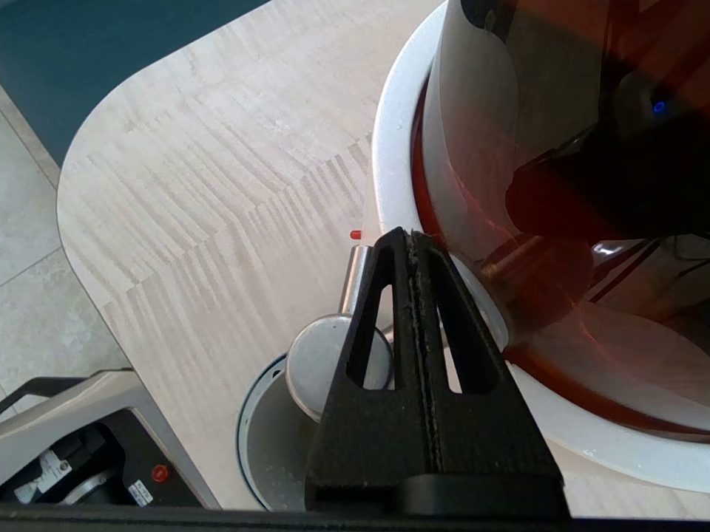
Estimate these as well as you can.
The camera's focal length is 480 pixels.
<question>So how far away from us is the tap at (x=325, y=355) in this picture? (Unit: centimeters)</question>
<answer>11.7 centimeters.</answer>
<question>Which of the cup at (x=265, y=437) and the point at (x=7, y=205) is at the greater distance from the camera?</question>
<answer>The point at (x=7, y=205).</answer>
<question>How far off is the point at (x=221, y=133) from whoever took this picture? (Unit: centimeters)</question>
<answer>43.7 centimeters.</answer>
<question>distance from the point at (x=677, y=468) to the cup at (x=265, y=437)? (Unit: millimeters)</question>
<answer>155 millimeters.</answer>
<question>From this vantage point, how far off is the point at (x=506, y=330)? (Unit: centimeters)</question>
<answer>13.3 centimeters.</answer>
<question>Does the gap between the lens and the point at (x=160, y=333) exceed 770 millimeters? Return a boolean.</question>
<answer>False</answer>
